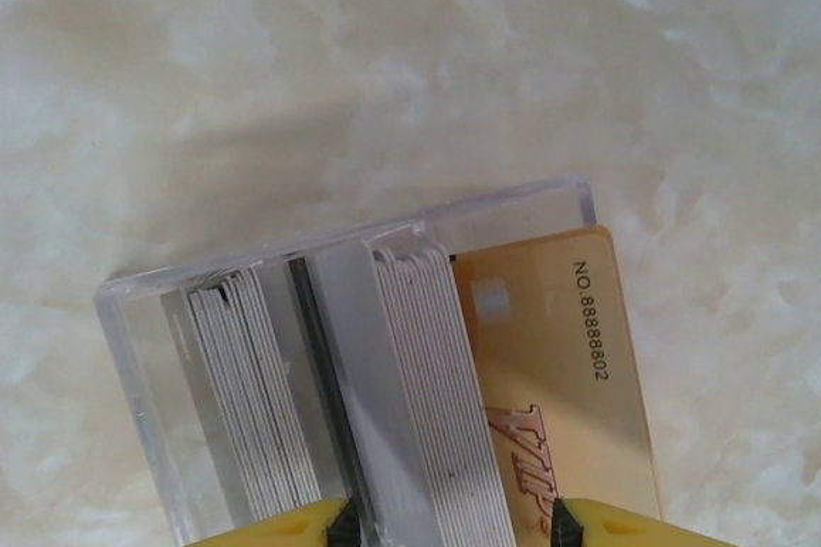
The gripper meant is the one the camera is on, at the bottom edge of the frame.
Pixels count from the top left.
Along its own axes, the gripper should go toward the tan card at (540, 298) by 1 in to the right and 1 in up.
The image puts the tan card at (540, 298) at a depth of 5 in.
